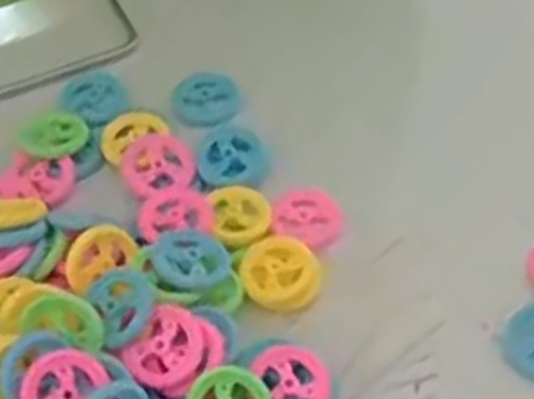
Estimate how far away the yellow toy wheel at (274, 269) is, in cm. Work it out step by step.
Endpoints: (238, 273), (322, 273)
Real size ~ 3.2 cm
Size in the image = 322 - 238 = 84 px
Focal length ~ 1030 px
Depth = focal length * real size / size in the image = 1030 * 3.2 / 84 = 39.2 cm
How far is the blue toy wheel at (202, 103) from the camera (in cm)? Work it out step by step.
Endpoints: (171, 99), (242, 99)
Real size ~ 3.2 cm
Size in the image = 242 - 171 = 71 px
Depth = focal length * real size / size in the image = 1030 * 3.2 / 71 = 46.4 cm
